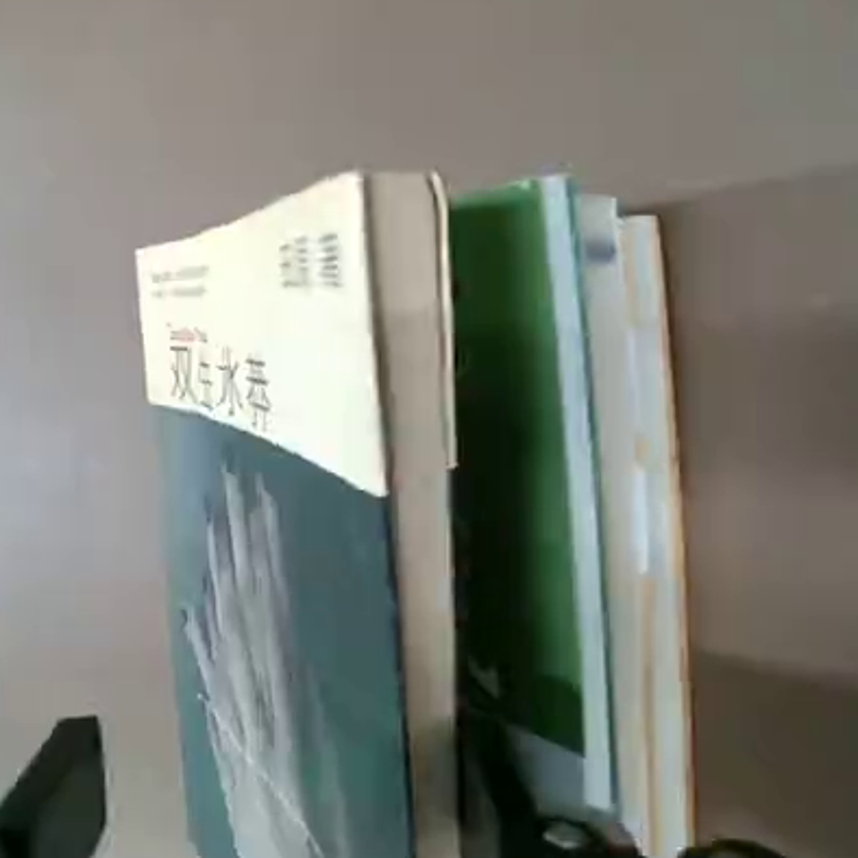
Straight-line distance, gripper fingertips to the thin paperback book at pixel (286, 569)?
~4.1 cm.
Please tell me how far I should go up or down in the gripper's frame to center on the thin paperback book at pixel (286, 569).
2.2 cm up.
